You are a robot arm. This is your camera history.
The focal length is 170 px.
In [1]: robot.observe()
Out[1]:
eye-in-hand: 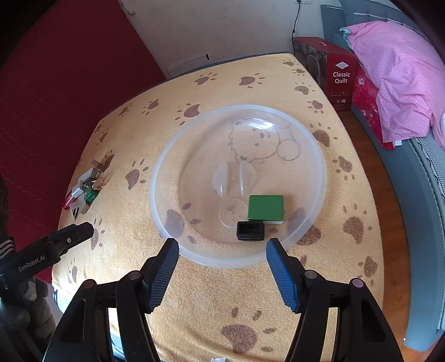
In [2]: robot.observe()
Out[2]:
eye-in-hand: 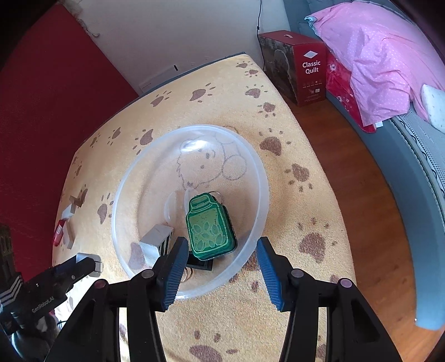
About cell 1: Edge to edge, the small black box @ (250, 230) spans 3.0 centimeters.
